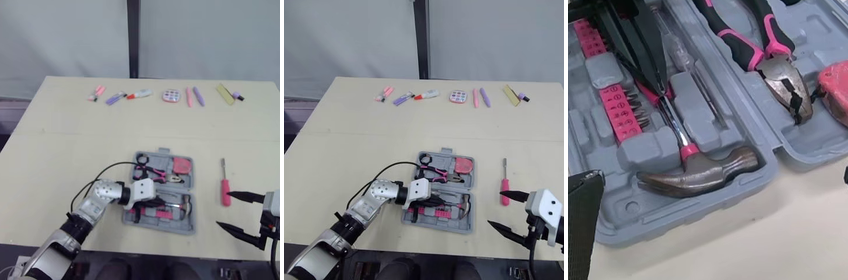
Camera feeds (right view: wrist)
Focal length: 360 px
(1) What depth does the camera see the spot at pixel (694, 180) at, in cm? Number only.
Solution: 21.1
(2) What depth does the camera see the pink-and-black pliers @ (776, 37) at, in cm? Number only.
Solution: 27.4
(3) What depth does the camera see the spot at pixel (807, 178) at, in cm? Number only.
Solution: 23.8
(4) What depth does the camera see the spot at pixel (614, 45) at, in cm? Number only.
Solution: 23.7
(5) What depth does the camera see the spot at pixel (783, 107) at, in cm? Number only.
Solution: 24.5
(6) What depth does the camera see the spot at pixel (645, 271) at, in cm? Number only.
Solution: 19.9
